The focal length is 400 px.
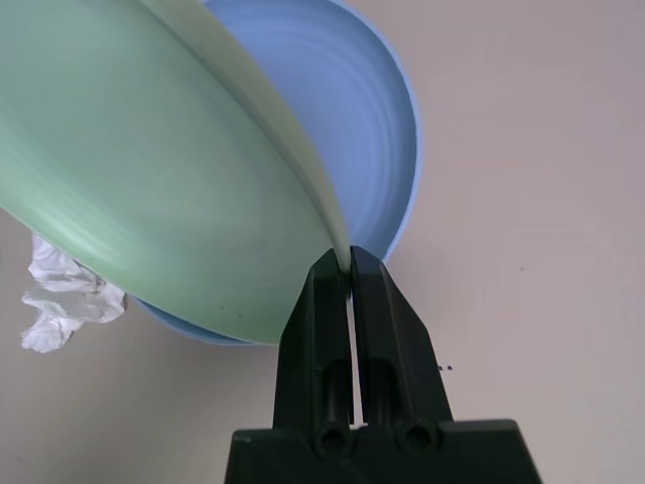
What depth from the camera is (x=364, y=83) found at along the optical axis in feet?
0.676

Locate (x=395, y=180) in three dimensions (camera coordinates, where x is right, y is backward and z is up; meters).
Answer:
(0.039, -0.196, 0.030)

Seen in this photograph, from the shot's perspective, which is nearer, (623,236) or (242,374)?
(623,236)

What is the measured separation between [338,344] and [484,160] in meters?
0.140

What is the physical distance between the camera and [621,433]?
17.5 centimetres

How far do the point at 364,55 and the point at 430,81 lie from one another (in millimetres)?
37

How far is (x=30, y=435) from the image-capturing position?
256 mm

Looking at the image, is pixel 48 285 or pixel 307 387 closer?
pixel 307 387

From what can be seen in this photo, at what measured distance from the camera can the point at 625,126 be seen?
0.574ft

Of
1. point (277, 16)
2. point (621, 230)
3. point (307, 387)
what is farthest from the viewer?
point (277, 16)

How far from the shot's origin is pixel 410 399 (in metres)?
0.075

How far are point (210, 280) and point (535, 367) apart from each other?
0.158 meters

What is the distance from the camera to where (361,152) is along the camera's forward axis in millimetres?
205

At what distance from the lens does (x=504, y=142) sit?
0.615 feet

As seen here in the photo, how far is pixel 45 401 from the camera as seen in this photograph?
0.255 metres

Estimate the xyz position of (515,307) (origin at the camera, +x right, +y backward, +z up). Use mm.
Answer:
(94, -187, -31)

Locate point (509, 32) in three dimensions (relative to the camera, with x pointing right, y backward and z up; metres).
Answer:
(0.091, -0.186, 0.099)

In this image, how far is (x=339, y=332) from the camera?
9.3 cm

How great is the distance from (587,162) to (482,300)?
0.257 feet

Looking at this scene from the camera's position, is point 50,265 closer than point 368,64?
No

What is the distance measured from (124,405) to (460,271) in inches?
8.35

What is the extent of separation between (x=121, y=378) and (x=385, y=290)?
20.9 centimetres

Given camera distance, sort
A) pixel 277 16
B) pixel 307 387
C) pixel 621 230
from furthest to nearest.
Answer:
pixel 277 16 → pixel 621 230 → pixel 307 387
